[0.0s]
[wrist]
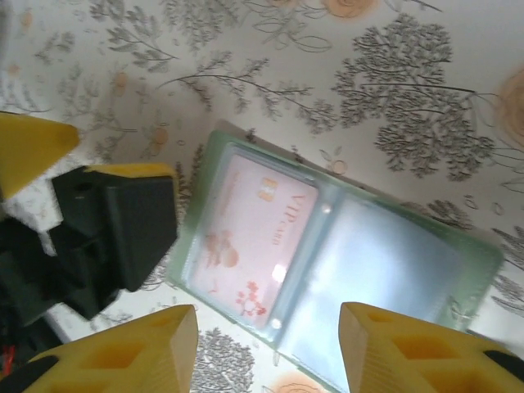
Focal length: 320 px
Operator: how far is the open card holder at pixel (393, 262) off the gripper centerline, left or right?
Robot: right 6.2 cm
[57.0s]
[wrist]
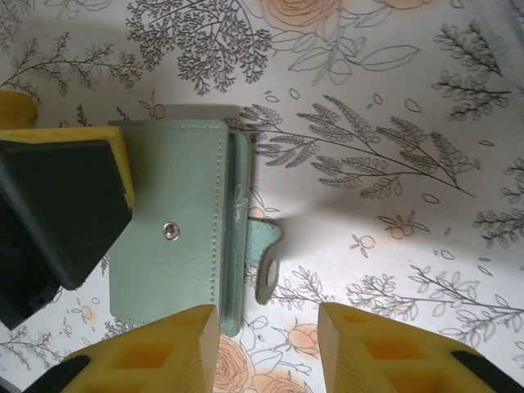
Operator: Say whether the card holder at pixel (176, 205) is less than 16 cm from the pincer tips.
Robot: yes
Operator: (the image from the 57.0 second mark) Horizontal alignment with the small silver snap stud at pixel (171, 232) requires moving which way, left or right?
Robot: left
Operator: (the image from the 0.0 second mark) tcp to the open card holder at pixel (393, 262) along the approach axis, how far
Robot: 5.6 cm
